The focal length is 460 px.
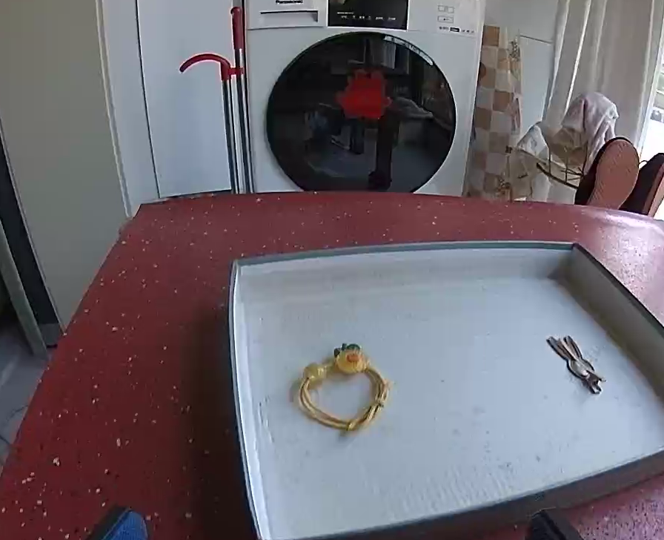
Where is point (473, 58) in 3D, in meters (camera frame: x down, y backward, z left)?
(-0.596, -1.120, -0.373)

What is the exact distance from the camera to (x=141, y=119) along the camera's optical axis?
42.19 inches

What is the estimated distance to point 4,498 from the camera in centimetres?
18.8

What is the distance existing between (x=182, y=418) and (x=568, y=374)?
0.817 ft

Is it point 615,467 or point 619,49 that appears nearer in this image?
point 615,467

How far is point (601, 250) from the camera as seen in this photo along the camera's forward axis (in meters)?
0.448

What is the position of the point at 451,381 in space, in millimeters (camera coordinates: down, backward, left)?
(66, -266, -73)

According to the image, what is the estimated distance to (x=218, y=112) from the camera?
114.3cm

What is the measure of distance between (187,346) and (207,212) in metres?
0.224

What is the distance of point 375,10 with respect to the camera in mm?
1024

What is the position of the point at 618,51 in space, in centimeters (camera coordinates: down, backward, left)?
(-62.5, -93.4, -72.2)

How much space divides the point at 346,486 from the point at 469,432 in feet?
0.251

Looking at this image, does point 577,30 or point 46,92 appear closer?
point 46,92

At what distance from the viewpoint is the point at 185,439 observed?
23.4 centimetres

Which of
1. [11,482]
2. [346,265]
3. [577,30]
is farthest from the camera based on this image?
[577,30]

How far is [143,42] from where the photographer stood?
3.309 feet

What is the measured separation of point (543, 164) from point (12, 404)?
1.453 m

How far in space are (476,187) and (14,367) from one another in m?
1.472

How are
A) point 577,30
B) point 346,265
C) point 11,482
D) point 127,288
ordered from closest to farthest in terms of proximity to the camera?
1. point 11,482
2. point 346,265
3. point 127,288
4. point 577,30

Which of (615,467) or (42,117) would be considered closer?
(615,467)

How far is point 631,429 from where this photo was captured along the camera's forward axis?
0.757 feet

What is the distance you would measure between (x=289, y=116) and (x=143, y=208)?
73.7cm

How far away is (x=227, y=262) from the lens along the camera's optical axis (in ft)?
1.304
